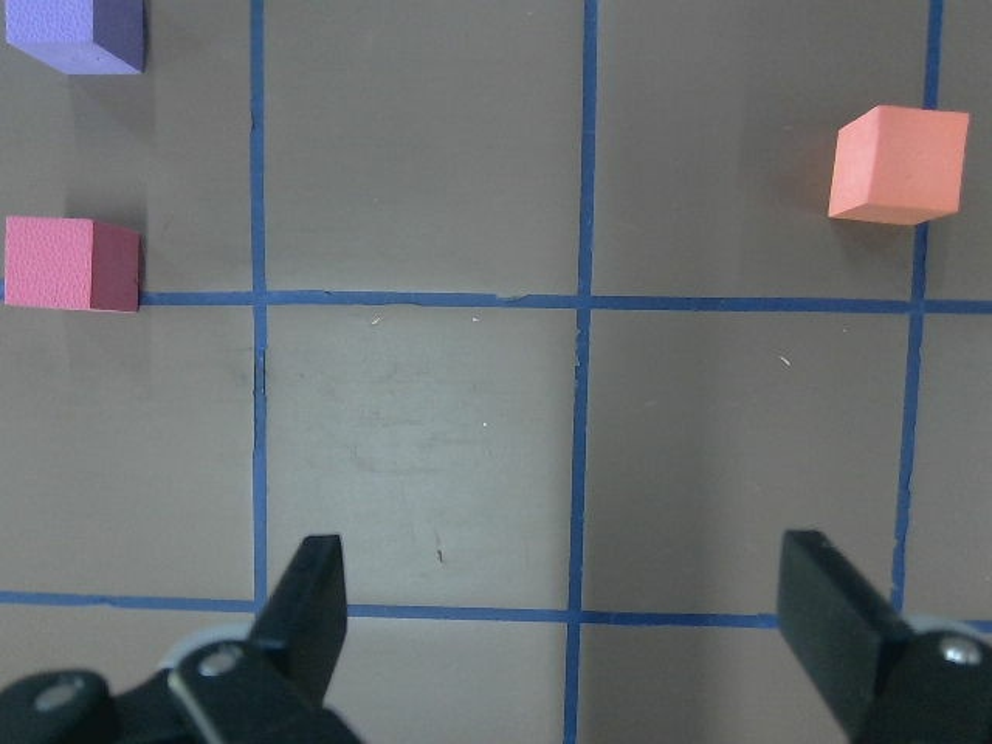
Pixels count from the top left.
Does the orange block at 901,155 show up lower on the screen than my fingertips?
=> no
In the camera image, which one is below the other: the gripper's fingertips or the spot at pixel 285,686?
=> the spot at pixel 285,686
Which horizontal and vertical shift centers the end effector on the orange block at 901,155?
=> 22.6 centimeters right, then 10.9 centimeters up
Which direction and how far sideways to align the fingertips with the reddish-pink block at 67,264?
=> 30.7 centimeters left
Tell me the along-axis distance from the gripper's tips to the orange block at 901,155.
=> approximately 32.6 centimeters
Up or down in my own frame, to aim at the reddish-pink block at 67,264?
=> up
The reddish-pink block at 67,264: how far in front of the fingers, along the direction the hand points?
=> approximately 32.2 centimeters
